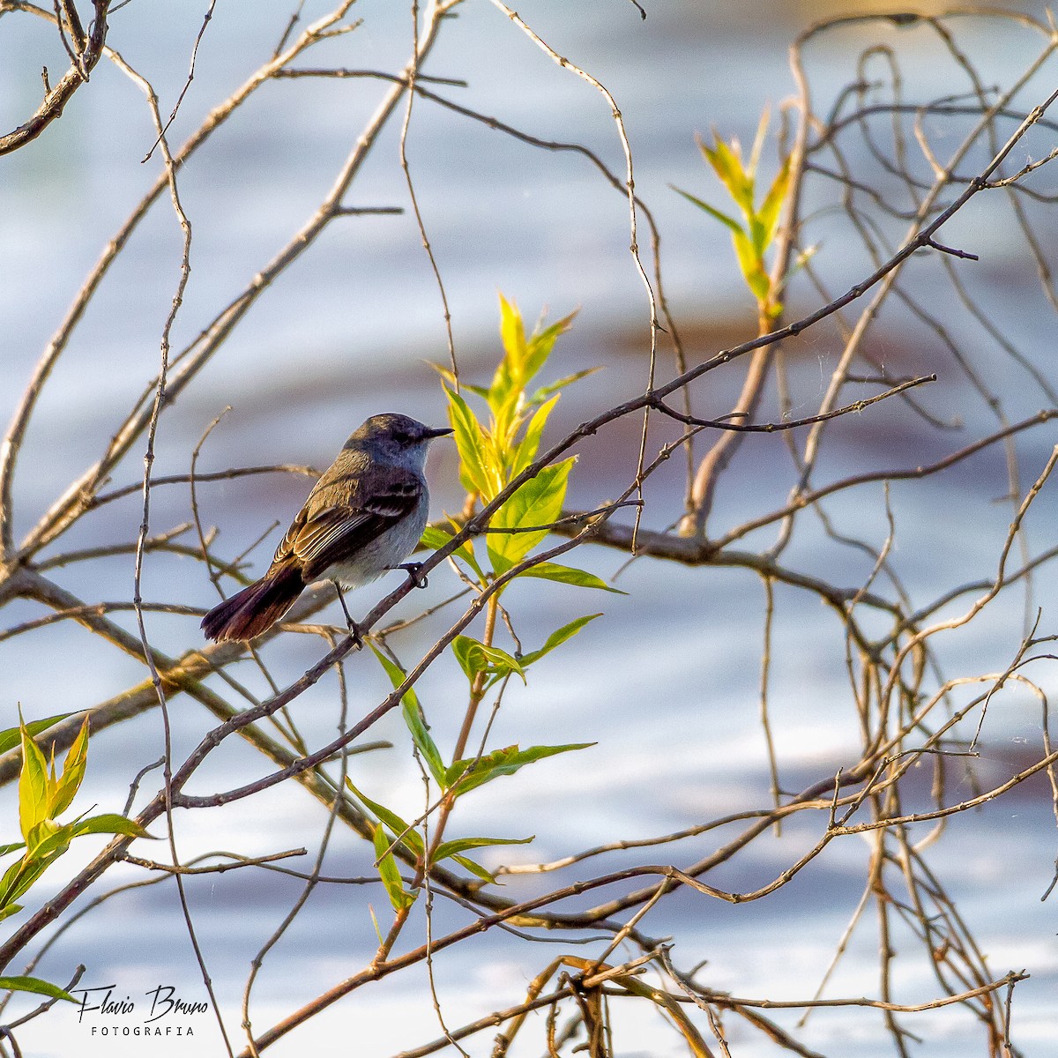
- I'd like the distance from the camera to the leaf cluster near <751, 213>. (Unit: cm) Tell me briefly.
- Roughly 71.1 cm from the viewpoint.
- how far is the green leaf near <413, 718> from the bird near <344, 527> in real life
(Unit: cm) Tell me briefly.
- approx 16.9 cm
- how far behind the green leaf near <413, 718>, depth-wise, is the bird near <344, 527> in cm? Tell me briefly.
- The bird near <344, 527> is farther by 15.3 cm.
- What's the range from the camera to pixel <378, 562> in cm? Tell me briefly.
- I'd say 71.4 cm.
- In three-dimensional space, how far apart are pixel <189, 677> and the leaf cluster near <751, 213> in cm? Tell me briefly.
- Roughly 28.7 cm in a straight line.
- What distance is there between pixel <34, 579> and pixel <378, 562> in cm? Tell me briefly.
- The distance is about 14.1 cm.
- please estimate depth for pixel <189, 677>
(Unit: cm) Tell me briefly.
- The camera is 63.2 cm from pixel <189, 677>.
